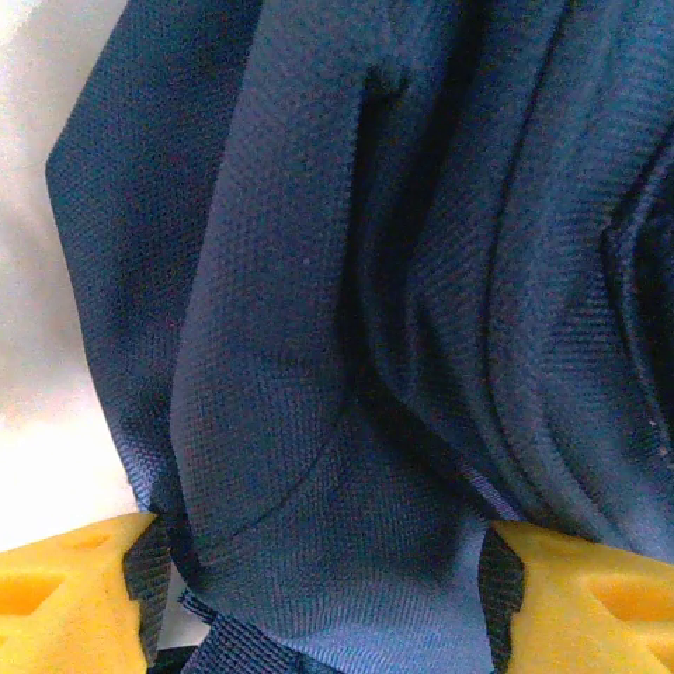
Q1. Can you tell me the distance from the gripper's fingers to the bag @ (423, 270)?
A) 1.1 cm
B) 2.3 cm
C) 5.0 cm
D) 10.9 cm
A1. C

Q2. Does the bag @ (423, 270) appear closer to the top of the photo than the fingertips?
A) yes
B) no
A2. A

